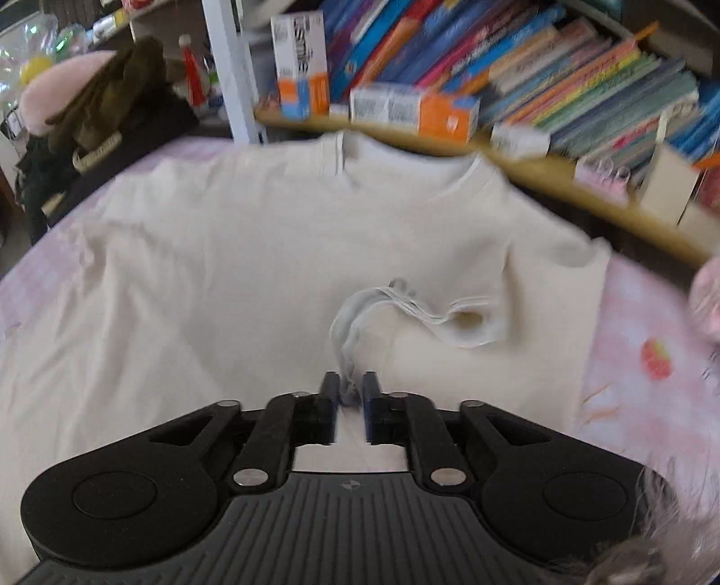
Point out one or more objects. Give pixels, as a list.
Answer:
- collar (405, 158)

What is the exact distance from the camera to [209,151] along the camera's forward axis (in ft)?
1.561

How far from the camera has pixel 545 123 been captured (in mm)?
290

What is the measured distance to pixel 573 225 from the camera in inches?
11.87

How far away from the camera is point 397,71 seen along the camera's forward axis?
337 mm

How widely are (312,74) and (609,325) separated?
44.0 centimetres

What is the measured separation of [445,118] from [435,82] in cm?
4.7

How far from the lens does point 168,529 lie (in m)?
0.039

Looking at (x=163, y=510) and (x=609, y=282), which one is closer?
(x=163, y=510)

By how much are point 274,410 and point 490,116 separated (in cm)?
39.4

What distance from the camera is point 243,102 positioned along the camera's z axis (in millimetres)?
379

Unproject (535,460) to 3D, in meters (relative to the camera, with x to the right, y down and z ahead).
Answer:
(0.039, 0.033, 0.056)

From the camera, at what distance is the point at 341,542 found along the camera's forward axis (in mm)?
42

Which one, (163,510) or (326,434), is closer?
(163,510)

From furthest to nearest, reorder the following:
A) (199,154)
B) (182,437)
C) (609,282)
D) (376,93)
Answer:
1. (199,154)
2. (376,93)
3. (609,282)
4. (182,437)

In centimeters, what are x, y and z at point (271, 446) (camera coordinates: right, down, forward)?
(-1.7, 3.2, 6.8)

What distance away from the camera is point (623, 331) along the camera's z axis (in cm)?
20.6

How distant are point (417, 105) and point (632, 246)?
297 mm
